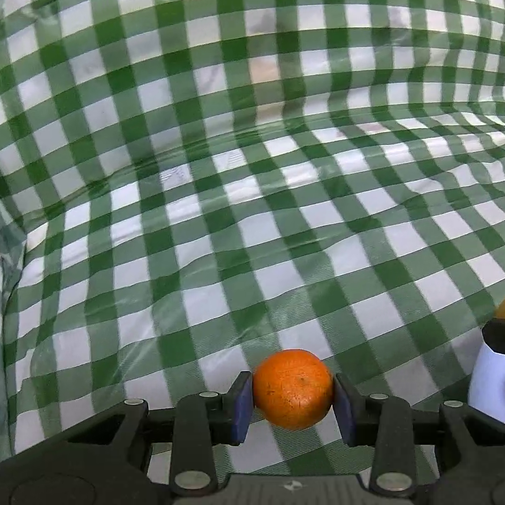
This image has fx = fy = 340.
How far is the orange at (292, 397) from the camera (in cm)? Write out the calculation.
Real size ~ 3.5 cm
Edge pixels: (292, 349), (292, 429)
Size in the image = 429 - 349 = 80 px
Depth = focal length * real size / size in the image = 340 * 3.5 / 80 = 14.9 cm
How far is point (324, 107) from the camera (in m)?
0.376
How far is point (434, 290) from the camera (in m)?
0.269
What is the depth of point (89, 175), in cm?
31.1
